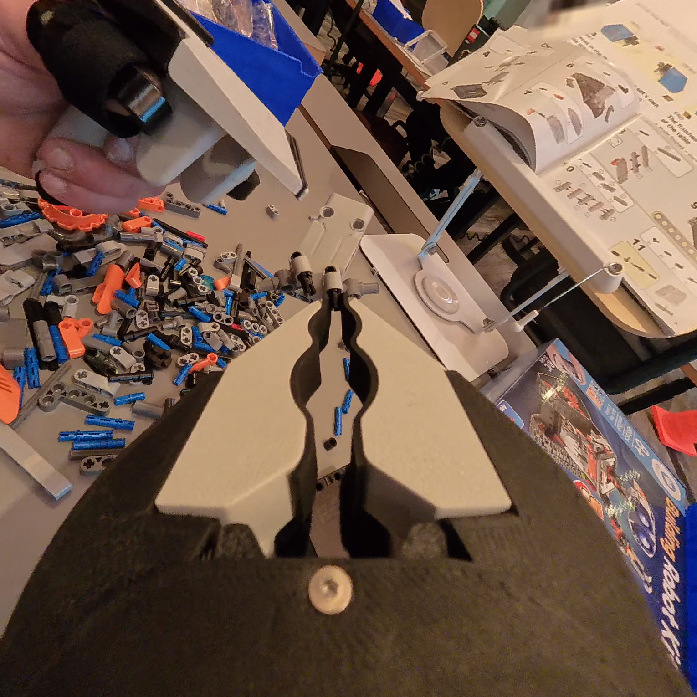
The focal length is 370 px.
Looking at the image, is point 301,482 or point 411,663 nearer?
point 411,663

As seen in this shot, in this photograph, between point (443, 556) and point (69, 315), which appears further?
point (69, 315)

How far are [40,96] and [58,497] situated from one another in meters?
0.191

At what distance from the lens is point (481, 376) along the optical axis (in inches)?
18.02

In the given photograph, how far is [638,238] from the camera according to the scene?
33.5 cm

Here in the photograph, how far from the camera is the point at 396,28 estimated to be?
184.5 centimetres

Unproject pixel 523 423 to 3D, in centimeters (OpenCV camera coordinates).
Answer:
(15.4, 6.6, 33.2)

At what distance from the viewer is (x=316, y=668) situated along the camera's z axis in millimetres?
44

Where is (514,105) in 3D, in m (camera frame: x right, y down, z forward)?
(0.148, -0.219, 0.329)

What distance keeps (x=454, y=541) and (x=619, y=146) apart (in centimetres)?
43.8

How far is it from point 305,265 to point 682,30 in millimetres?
526

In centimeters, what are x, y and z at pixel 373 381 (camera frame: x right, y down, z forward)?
(0.6, 0.8, 9.5)

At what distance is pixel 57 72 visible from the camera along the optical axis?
0.132m

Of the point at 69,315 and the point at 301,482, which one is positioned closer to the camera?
the point at 301,482

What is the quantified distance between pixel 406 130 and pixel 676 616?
2609mm

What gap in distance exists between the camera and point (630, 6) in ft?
1.306

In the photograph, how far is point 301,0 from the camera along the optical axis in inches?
88.42

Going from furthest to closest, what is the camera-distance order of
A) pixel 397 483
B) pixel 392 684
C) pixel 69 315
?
pixel 69 315 → pixel 397 483 → pixel 392 684

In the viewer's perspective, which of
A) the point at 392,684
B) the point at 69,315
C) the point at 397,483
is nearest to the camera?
the point at 392,684

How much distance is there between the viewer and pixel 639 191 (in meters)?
0.343

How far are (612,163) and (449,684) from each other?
441mm

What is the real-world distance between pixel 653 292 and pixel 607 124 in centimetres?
16.9

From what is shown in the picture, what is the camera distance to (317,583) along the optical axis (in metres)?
0.052
